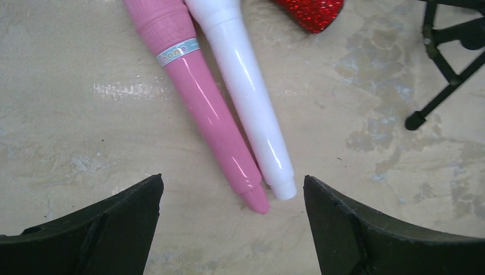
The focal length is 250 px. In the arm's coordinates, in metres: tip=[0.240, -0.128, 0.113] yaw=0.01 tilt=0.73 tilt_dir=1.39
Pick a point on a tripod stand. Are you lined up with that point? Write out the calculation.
Tripod stand: pixel (467, 31)
Where the gripper would land if lowered vertically: (222, 156)
Gap right in the picture ~ 0.197 m
Gap up in the picture ~ 0.108 m
Picture right, in the arm's axes = (cos(yaw), sin(yaw)) = (cos(0.01), sin(0.01)) = (1.000, 0.010)
Picture up, in the arm's axes = (-sin(yaw), cos(yaw)) = (-0.010, 1.000)
Move = gap right * picture right + gap up * picture up = 0.197 * (1.000, 0.010) + 0.108 * (-0.010, 1.000) = (0.196, 0.110) m
New position = tip + move = (0.240, -0.128) + (0.196, 0.110) = (0.436, -0.018) m
Length of the move = sqrt(0.196**2 + 0.110**2) = 0.225 m
Lined up (within 0.02 m)? 0.225 >= 0.02, so no
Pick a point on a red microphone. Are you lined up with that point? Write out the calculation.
Red microphone: pixel (314, 14)
Where the gripper would land if lowered vertically: (222, 156)
Gap right in the picture ~ 0.079 m
Gap up in the picture ~ 0.125 m
Picture right, in the arm's axes = (cos(yaw), sin(yaw)) = (cos(0.01), sin(0.01)) = (1.000, 0.010)
Picture up, in the arm's axes = (-sin(yaw), cos(yaw)) = (-0.010, 1.000)
Move = gap right * picture right + gap up * picture up = 0.079 * (1.000, 0.010) + 0.125 * (-0.010, 1.000) = (0.078, 0.126) m
New position = tip + move = (0.240, -0.128) + (0.078, 0.126) = (0.318, -0.002) m
Length of the move = sqrt(0.078**2 + 0.126**2) = 0.148 m
Lined up (within 0.02 m)? 0.148 >= 0.02, so no
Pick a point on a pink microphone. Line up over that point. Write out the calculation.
Pink microphone: pixel (160, 16)
Where the gripper would land if lowered vertically: (222, 156)
Gap right in the picture ~ -0.047 m
Gap up in the picture ~ 0.109 m
Picture right, in the arm's axes = (cos(yaw), sin(yaw)) = (cos(0.01), sin(0.01)) = (1.000, 0.010)
Picture up, in the arm's axes = (-sin(yaw), cos(yaw)) = (-0.010, 1.000)
Move = gap right * picture right + gap up * picture up = -0.047 * (1.000, 0.010) + 0.109 * (-0.010, 1.000) = (-0.048, 0.109) m
New position = tip + move = (0.240, -0.128) + (-0.048, 0.109) = (0.192, -0.019) m
Length of the move = sqrt((-0.048)**2 + 0.109**2) = 0.119 m
Lined up before the move (within 0.02 m)? 0.119 >= 0.02, so no
